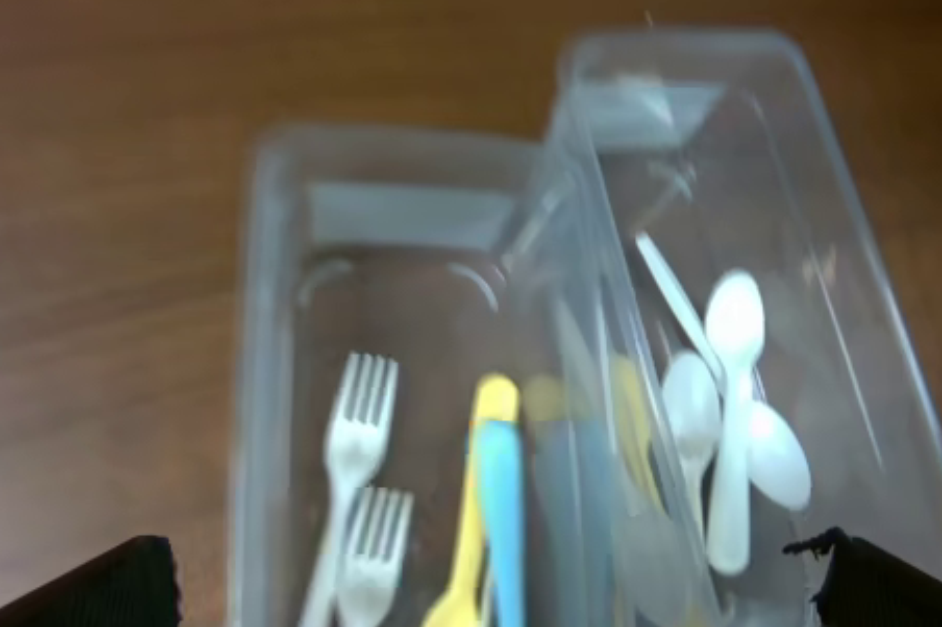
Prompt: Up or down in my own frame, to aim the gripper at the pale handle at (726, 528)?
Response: down

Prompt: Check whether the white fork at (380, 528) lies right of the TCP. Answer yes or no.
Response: no

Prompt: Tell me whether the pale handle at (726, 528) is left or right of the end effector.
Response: right

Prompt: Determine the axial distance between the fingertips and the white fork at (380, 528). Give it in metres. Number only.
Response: 0.170

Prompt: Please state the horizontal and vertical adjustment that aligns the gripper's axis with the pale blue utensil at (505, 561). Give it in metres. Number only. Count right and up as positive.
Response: (0.001, -0.160)

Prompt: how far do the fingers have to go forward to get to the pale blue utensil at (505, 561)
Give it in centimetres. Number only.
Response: 16.2

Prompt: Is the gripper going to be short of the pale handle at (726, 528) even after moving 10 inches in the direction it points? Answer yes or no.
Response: no

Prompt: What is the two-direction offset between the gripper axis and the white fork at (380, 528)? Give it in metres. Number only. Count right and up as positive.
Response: (-0.057, -0.148)

